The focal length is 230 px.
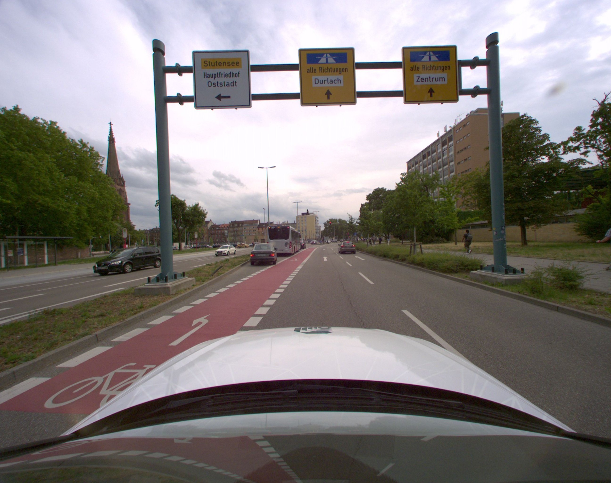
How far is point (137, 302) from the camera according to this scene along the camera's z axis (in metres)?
5.69

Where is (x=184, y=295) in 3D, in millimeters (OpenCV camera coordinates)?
(-3444, 1509, 6288)

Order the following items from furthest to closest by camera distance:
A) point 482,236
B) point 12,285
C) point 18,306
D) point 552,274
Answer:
point 482,236 → point 12,285 → point 18,306 → point 552,274

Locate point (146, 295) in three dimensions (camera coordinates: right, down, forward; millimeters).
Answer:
(-4566, 1533, 6380)

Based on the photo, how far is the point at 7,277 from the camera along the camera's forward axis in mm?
14306

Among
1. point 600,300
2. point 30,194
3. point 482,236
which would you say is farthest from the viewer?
point 482,236

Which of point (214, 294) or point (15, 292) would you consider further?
point (15, 292)

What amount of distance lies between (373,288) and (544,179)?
23316mm

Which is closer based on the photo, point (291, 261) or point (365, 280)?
point (365, 280)

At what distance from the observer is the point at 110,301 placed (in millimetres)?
5818

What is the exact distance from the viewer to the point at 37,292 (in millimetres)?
9252

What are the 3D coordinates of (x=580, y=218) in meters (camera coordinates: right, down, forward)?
(26.79, -2.12, 22.68)

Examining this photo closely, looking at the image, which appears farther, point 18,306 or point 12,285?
point 12,285

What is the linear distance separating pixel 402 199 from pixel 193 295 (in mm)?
12375

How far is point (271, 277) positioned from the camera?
9868mm

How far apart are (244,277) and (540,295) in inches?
373

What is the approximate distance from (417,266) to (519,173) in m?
17.3

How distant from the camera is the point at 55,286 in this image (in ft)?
35.4

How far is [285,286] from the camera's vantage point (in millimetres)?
7810

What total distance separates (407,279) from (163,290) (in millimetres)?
8149

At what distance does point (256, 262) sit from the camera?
50.5 feet

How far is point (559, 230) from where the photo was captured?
25513 mm

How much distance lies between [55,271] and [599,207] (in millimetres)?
43719
